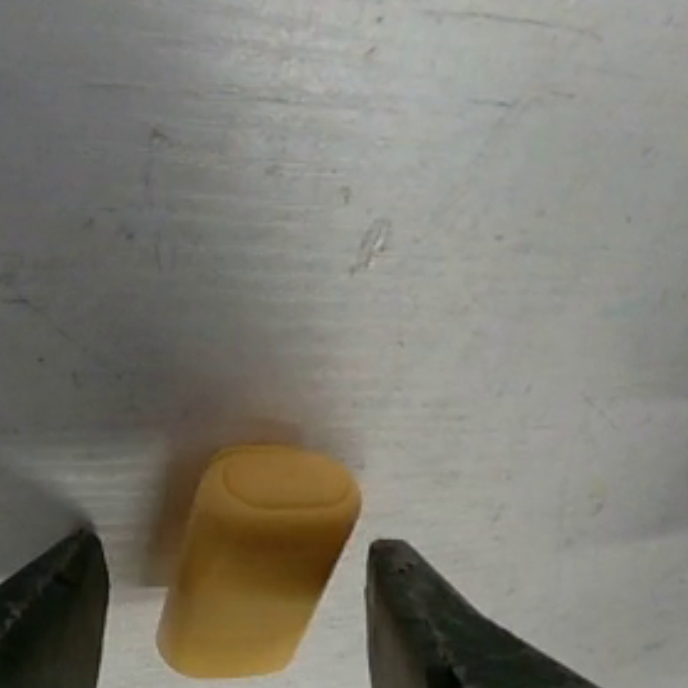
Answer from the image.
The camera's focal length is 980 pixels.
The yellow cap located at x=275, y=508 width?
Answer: approx. 0.022m
